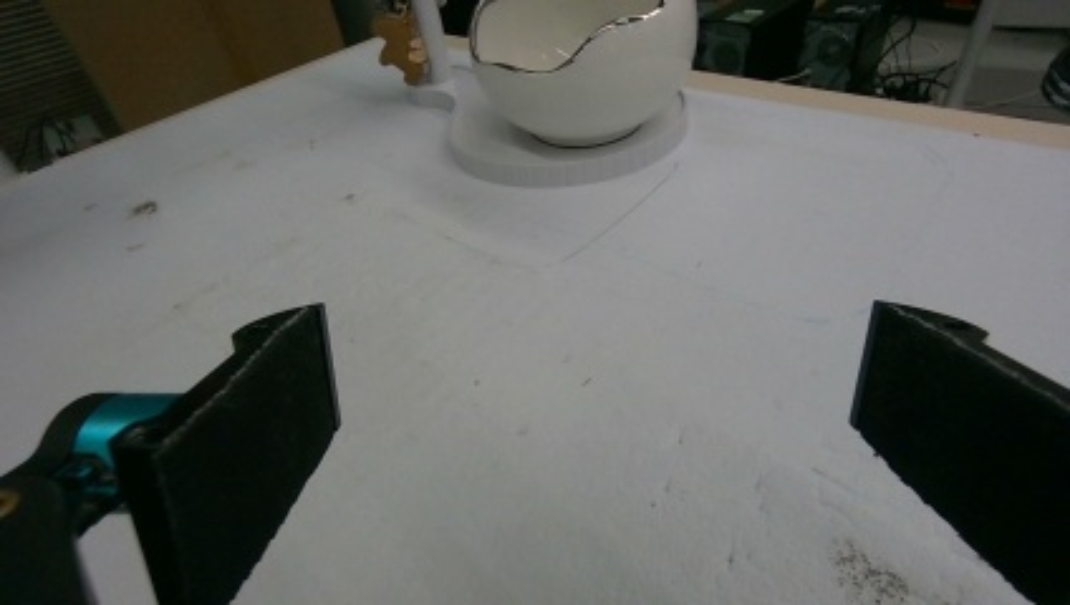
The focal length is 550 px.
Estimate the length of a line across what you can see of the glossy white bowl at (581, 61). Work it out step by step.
True size ≈ 12.1 cm
Opposite edges: (475, 73), (687, 73)
Size in the image = 687 - 475 = 212 px
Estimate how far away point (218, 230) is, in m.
0.347
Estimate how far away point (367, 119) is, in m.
0.459
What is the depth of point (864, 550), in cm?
15.6
